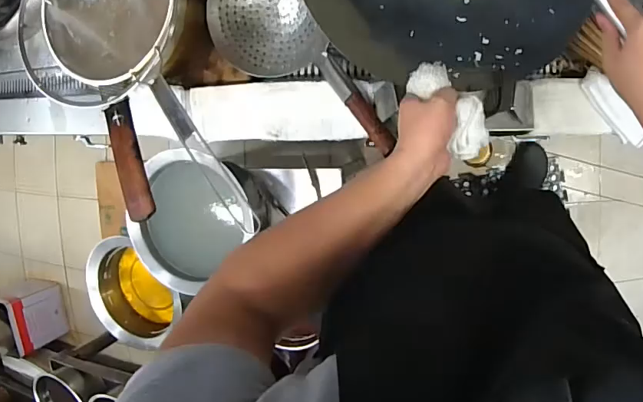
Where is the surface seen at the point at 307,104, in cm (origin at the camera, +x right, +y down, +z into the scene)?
(-2.3, -14.7, 71.9)

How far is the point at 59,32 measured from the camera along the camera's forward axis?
2.008ft

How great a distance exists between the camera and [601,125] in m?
0.632

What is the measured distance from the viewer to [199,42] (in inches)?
29.96

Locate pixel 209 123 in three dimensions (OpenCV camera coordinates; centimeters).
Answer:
(-18.4, -11.9, 75.2)

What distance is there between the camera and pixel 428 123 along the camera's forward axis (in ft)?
1.621

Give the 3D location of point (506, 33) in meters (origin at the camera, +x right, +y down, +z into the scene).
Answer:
(0.250, -0.228, 0.582)

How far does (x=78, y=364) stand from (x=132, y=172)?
55.6 centimetres

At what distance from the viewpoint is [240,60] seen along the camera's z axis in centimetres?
76.3

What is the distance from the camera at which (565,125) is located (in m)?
0.655

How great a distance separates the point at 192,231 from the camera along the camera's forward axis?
952 millimetres

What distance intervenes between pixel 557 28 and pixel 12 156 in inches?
78.30

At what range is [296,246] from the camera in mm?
451

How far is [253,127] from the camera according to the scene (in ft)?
2.461
